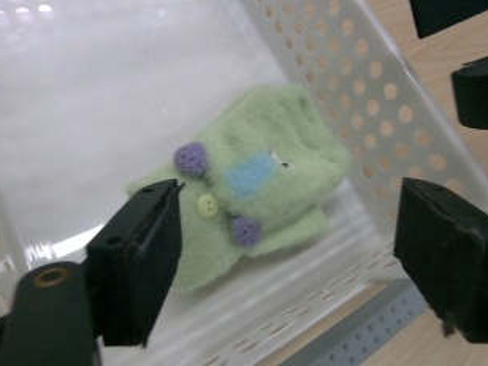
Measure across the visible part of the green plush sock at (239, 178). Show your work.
Actual size: about 7.3 cm
Edge pixels: (213, 122), (274, 249)
Apparent size = sqrt((274 - 213)^2 + (249 - 122)^2) = 141 px
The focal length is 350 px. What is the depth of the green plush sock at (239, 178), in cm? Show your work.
Depth = focal length * actual size / apparent size = 350 * 7.3 / 141 = 18.1 cm
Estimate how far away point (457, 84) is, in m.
0.11
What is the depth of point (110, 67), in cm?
21.8
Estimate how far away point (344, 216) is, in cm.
23.0
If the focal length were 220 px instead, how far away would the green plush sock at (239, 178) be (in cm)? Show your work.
Depth = focal length * actual size / apparent size = 220 * 7.3 / 141 = 11.4 cm
